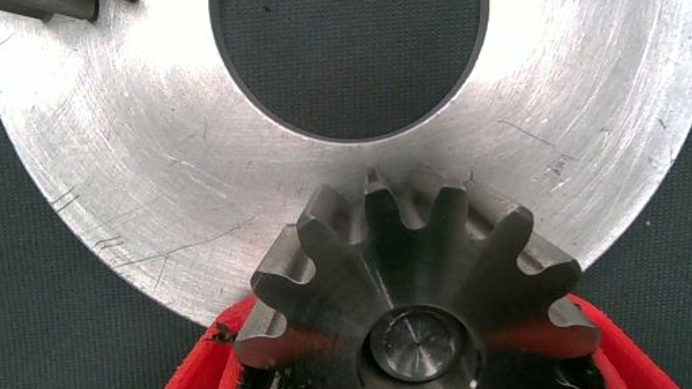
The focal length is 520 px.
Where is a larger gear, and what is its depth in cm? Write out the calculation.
Location: (415, 326)
Endpoints: (238, 339), (597, 335)
Size in the image = √((597 − 238)² + (339 − 335)²) = 359 px
Physical size ≈ 4.8 cm
Distance from the camera = focal length × physical size ÷ size in the image = 520 × 4.8 ÷ 359 = 7.0 cm
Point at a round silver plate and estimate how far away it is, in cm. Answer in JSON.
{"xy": [135, 133], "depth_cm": 9.8}
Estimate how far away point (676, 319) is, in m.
0.11
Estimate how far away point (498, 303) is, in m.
0.07
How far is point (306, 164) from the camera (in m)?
0.10
